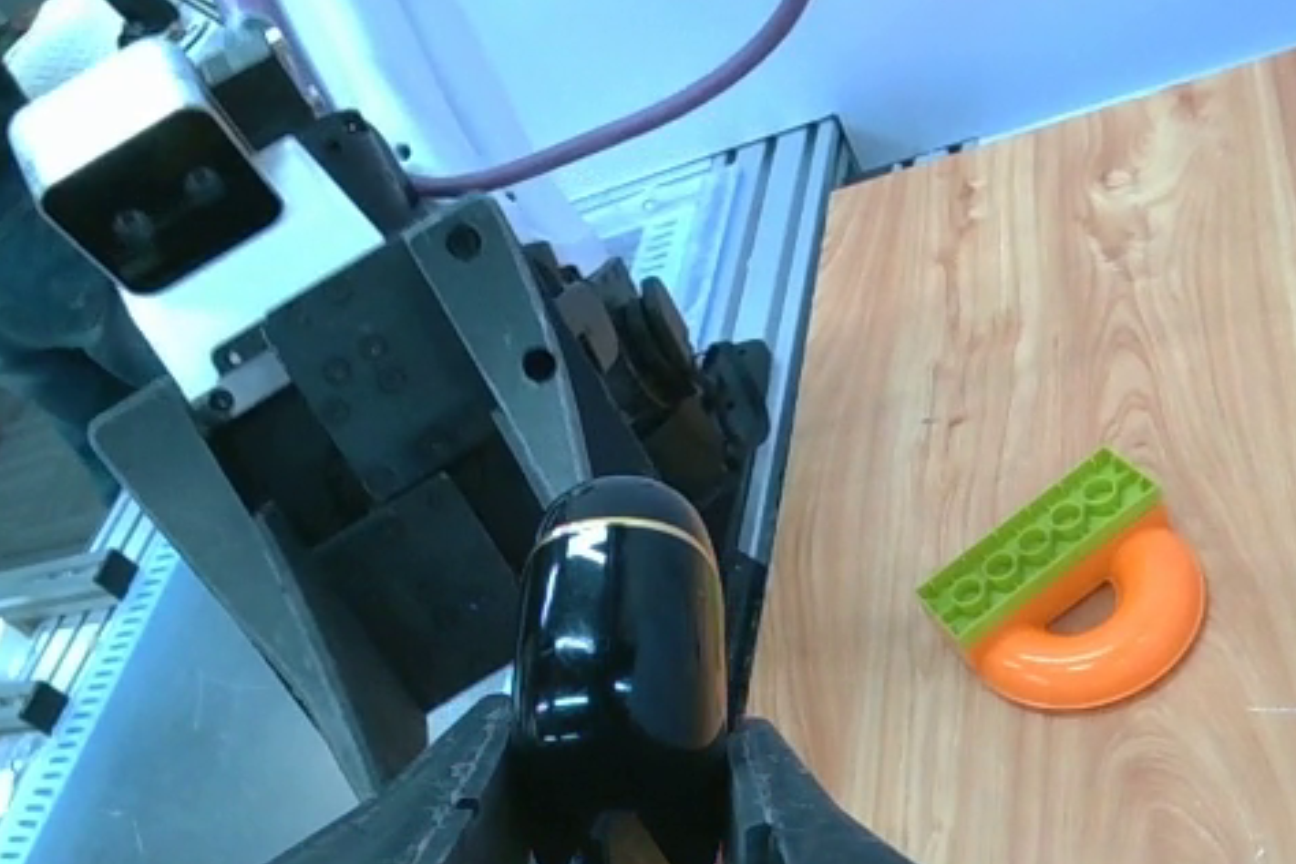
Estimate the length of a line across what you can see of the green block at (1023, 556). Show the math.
True span: about 9.6 cm
Opposite edges: (939, 621), (1138, 470)
Span in pixels = sqrt((1138 - 939)^2 + (621 - 470)^2) = 250 px
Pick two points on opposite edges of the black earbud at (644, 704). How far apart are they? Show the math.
True span: about 2.2 cm
Opposite edges: (518, 704), (725, 704)
Span in pixels = 725 - 518 = 207 px
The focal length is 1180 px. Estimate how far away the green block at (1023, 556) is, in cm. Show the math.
Depth = focal length * true span / span in pixels = 1180 * 9.6 / 250 = 45.3 cm
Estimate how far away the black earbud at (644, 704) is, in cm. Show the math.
Depth = focal length * true span / span in pixels = 1180 * 2.2 / 207 = 12.5 cm
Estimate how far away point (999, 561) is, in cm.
46.0
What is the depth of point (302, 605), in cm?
24.4
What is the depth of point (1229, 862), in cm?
38.3
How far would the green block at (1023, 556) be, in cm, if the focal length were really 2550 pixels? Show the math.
Depth = focal length * true span / span in pixels = 2550 * 9.6 / 250 = 97.9 cm
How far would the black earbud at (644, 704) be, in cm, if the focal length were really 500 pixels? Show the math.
Depth = focal length * true span / span in pixels = 500 * 2.2 / 207 = 5.3 cm
